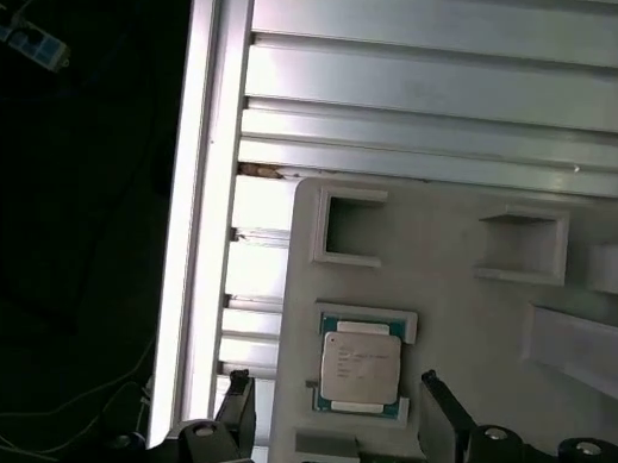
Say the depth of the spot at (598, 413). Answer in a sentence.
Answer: The camera is separated from the spot at (598, 413) by 27.5 cm.
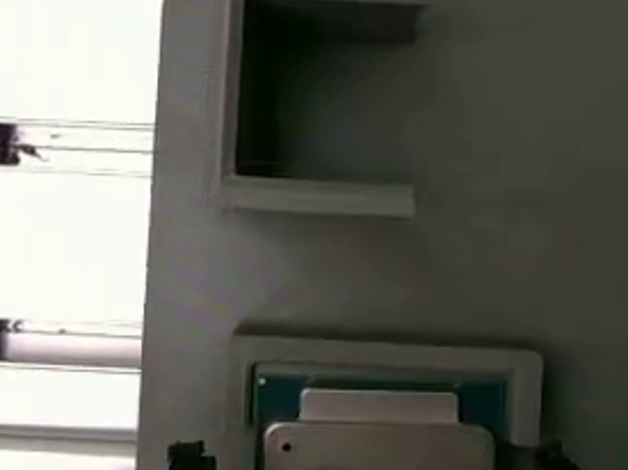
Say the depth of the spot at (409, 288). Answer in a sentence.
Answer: The camera is separated from the spot at (409, 288) by 17.8 cm.
